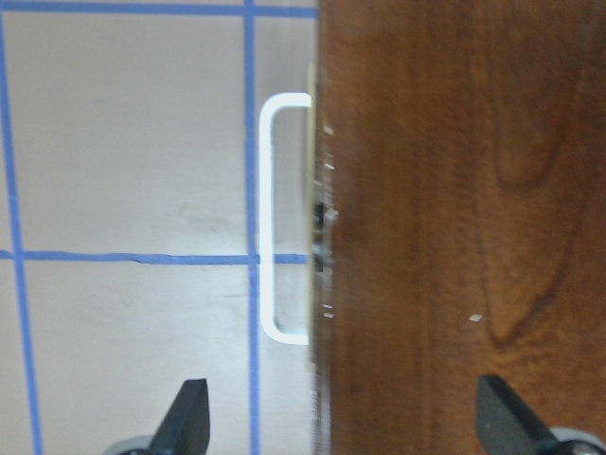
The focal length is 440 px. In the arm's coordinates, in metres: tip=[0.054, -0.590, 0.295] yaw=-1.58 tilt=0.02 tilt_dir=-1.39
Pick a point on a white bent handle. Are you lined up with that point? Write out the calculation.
White bent handle: pixel (278, 101)
Where the gripper would land: (325, 315)
Offset right in the image ≈ -0.031 m
Offset up in the image ≈ 0.153 m
Image right, in the arm's axes = (cos(yaw), sin(yaw)) = (cos(-1.58), sin(-1.58)) = (-0.009, -1.000)
Image up, in the arm's axes = (-sin(yaw), cos(yaw)) = (1.000, -0.009)
Move = offset right × image right + offset up × image up = -0.031 × (-0.009, -1.000) + 0.153 × (1.000, -0.009) = (0.153, 0.030) m
Goal = tip + move = (0.054, -0.590) + (0.153, 0.030) = (0.207, -0.560) m
Length of the move = √(0.153² + 0.030²) = 0.156 m
Lined up (within 0.02 m)? 0.156 ≥ 0.02, so no
